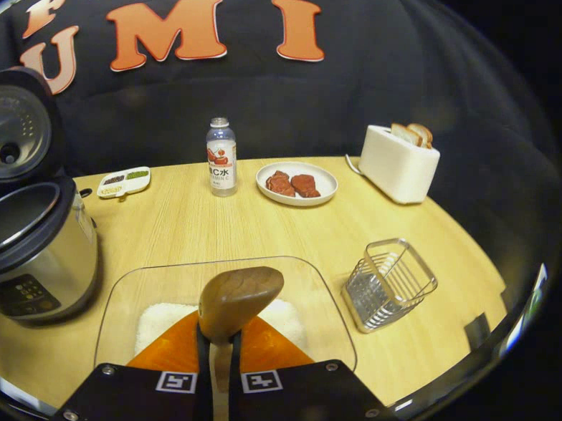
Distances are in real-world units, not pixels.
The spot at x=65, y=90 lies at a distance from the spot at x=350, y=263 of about 1056 mm.
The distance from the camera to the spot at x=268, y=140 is 798 mm.
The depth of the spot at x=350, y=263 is 399 mm.
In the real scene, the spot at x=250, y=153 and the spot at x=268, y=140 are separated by 87 mm, point to point.
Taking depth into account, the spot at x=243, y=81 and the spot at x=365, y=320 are 760 mm apart.
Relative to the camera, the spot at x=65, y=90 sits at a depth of 434 mm.
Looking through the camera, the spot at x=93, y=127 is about 578 mm away.
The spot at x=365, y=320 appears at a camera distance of 249 mm.
